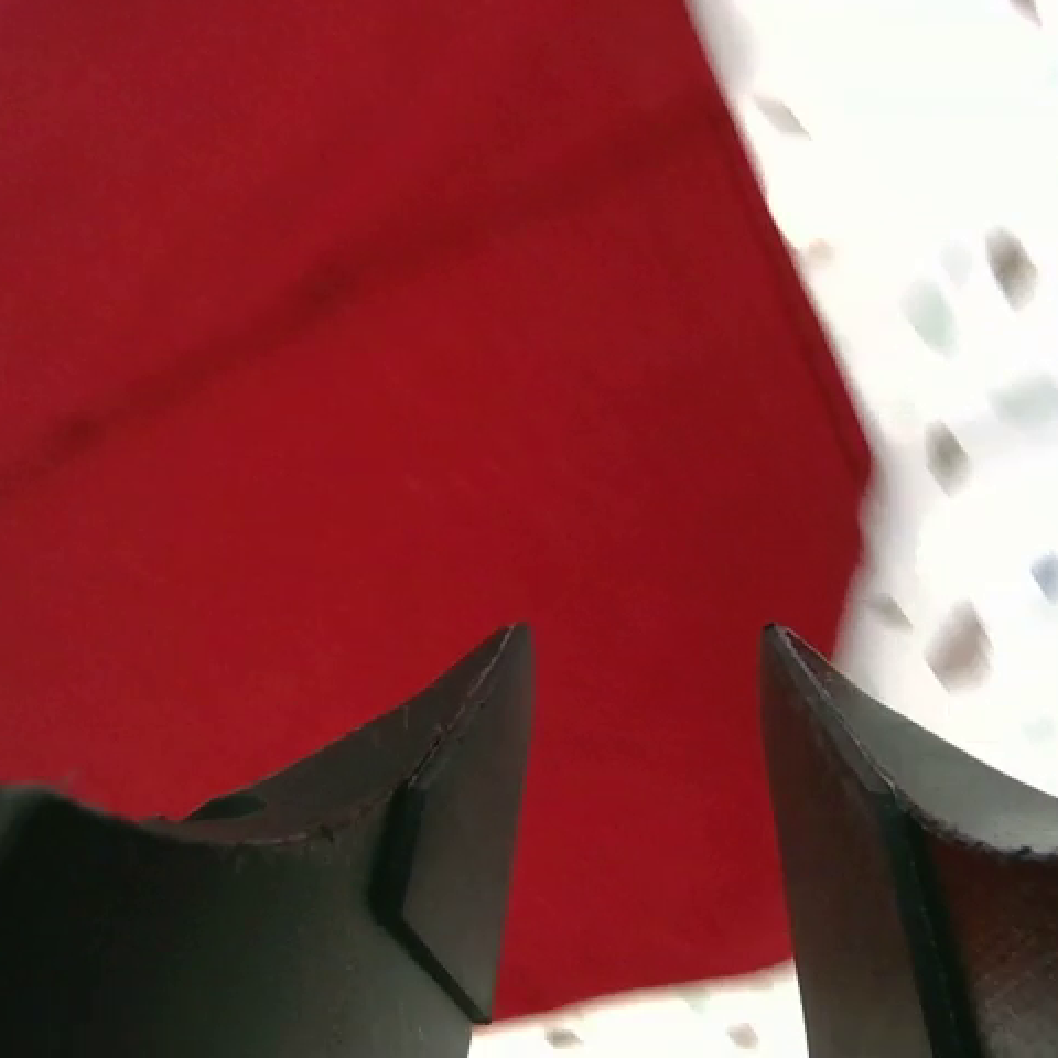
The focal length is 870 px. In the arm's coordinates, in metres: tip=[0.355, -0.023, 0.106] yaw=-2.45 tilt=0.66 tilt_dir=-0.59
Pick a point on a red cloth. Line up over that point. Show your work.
Red cloth: at (371, 331)
Spot straight below the gripper: (721, 524)
Offset right in the image ~ -0.101 m
Offset up in the image ~ 0.052 m
Image right, in the arm's axes = (cos(yaw), sin(yaw)) = (cos(-2.45), sin(-2.45)) = (-0.770, -0.638)
Image up, in the arm's axes = (-sin(yaw), cos(yaw)) = (0.638, -0.770)
Move = offset right * image right + offset up * image up = -0.101 * (-0.770, -0.638) + 0.052 * (0.638, -0.770) = (0.111, 0.024) m
Goal = tip + move = (0.355, -0.023) + (0.111, 0.024) = (0.466, 0.001) m
Length of the move = sqrt(0.111**2 + 0.024**2) = 0.114 m
Lined up before the move (within 0.02 m)? 0.114 >= 0.02, so no
